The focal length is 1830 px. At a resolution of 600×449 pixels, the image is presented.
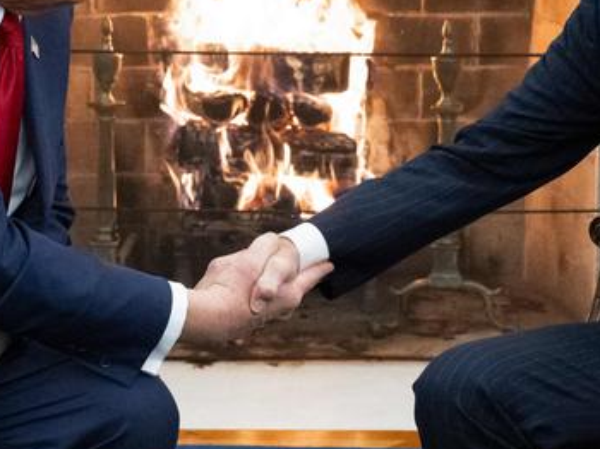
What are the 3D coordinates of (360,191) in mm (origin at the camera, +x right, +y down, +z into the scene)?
(85, -47, 2559)

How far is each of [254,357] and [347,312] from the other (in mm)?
276

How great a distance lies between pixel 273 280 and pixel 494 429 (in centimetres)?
37

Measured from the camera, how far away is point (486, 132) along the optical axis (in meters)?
2.55

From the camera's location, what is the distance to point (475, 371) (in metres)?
2.33

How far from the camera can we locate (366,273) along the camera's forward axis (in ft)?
8.39

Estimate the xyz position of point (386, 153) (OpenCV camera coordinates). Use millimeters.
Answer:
(202, -166, 4255)

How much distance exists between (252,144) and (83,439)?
201cm

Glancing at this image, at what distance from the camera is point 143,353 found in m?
2.35

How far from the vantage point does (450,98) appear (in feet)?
13.7

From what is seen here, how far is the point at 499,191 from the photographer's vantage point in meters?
2.56

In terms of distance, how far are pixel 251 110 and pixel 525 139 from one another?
173 cm

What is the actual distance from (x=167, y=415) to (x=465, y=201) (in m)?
0.52

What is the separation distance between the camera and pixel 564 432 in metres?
2.27

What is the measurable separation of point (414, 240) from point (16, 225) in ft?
1.87

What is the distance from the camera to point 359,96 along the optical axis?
165 inches

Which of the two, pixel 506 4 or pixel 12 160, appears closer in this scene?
pixel 12 160

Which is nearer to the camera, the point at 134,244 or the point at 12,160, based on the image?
the point at 12,160

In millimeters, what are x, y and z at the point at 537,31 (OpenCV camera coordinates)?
(540, -439, 4135)

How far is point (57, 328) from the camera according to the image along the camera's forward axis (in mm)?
2272

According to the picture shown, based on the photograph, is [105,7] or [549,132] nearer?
[549,132]
